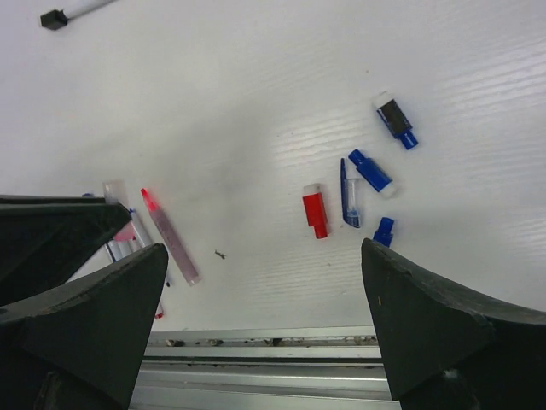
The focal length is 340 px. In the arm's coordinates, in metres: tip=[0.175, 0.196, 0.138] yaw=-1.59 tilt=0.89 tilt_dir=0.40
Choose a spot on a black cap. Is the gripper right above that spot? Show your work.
Black cap: at (54, 20)
Where the gripper would land: (337, 221)
Error right in the image: about -0.284 m
Error up in the image: about 0.195 m
Image right, in the arm's axes = (cos(yaw), sin(yaw)) = (cos(-1.59), sin(-1.59)) = (-0.019, -1.000)
Image up, in the arm's axes = (-sin(yaw), cos(yaw)) = (1.000, -0.019)
Move = error right * image right + error up * image up = -0.284 * (-0.019, -1.000) + 0.195 * (1.000, -0.019) = (0.200, 0.280) m
New position = tip + move = (0.175, 0.196) + (0.200, 0.280) = (0.375, 0.476) m
Length of the move = sqrt(0.200^2 + 0.280^2) = 0.344 m
Lined up (within 0.02 m)? 0.344 >= 0.02, so no
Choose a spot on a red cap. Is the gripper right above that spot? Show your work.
Red cap: at (313, 204)
Where the gripper would land: (337, 221)
Error right in the image: about -0.014 m
Error up in the image: about 0.014 m
Image right, in the arm's axes = (cos(yaw), sin(yaw)) = (cos(-1.59), sin(-1.59)) = (-0.019, -1.000)
Image up, in the arm's axes = (-sin(yaw), cos(yaw)) = (1.000, -0.019)
Move = error right * image right + error up * image up = -0.014 * (-0.019, -1.000) + 0.014 * (1.000, -0.019) = (0.014, 0.014) m
New position = tip + move = (0.175, 0.196) + (0.014, 0.014) = (0.189, 0.210) m
Length of the move = sqrt(0.014^2 + 0.014^2) = 0.01980 m
Lined up (within 0.02 m)? 0.01980 < 0.02, so yes
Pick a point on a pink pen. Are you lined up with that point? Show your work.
Pink pen: at (169, 235)
Where the gripper would land: (337, 221)
Error right in the image: about -0.164 m
Error up in the image: about -0.020 m
Image right, in the arm's axes = (cos(yaw), sin(yaw)) = (cos(-1.59), sin(-1.59)) = (-0.019, -1.000)
Image up, in the arm's axes = (-sin(yaw), cos(yaw)) = (1.000, -0.019)
Move = error right * image right + error up * image up = -0.164 * (-0.019, -1.000) + (-0.020) * (1.000, -0.019) = (-0.017, 0.164) m
New position = tip + move = (0.175, 0.196) + (-0.017, 0.164) = (0.158, 0.360) m
Length of the move = sqrt((-0.017)^2 + 0.164^2) = 0.165 m
Lined up (within 0.02 m)? 0.165 >= 0.02, so no
